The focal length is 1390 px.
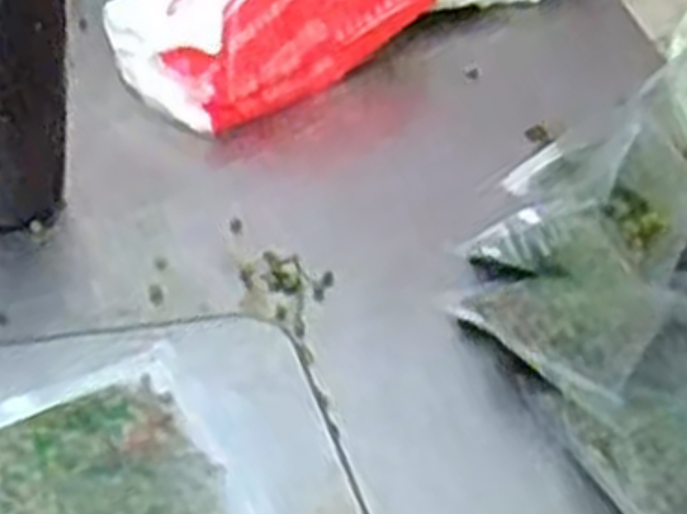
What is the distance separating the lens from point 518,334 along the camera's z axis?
626 millimetres

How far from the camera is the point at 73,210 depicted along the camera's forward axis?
68.7 cm

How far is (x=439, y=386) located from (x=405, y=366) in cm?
1.9

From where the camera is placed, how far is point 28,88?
0.636 metres

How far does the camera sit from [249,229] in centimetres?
70.1

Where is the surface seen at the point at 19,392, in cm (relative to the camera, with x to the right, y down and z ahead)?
(-12.3, 5.2, 52.4)

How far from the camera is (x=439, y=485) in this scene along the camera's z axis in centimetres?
59.3

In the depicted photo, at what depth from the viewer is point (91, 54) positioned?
2.513ft

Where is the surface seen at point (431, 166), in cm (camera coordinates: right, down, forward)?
(4.7, -4.9, 75.9)

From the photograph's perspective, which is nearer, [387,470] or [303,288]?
[387,470]

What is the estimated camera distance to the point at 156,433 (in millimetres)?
488

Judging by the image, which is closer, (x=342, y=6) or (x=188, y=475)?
(x=188, y=475)

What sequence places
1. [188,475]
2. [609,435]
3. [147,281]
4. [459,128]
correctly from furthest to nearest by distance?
[459,128] > [147,281] > [609,435] > [188,475]

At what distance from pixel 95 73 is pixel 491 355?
0.276 metres

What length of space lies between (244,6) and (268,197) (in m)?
0.111

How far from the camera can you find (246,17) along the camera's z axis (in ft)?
2.486

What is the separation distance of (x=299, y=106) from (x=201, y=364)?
0.272m

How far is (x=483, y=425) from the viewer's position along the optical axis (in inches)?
24.37

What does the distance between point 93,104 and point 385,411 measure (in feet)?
0.814

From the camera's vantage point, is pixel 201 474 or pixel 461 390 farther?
pixel 461 390

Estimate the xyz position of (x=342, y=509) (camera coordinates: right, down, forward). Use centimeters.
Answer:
(0.0, 9.2, 50.4)

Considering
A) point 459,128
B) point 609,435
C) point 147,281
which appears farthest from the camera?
point 459,128
